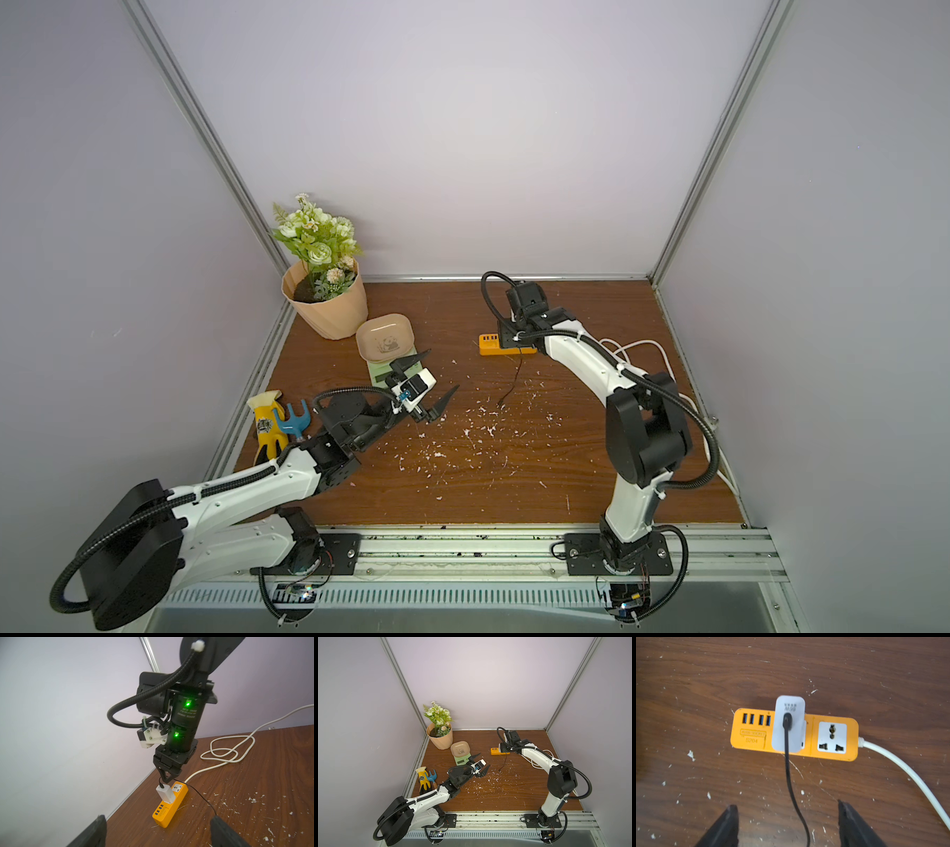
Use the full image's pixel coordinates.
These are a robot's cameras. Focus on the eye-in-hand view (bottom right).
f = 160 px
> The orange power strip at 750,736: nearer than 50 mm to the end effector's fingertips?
no
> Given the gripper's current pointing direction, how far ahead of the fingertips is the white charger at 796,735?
68 mm
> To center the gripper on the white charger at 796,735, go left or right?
right
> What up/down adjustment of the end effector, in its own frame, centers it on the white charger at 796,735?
8 mm up
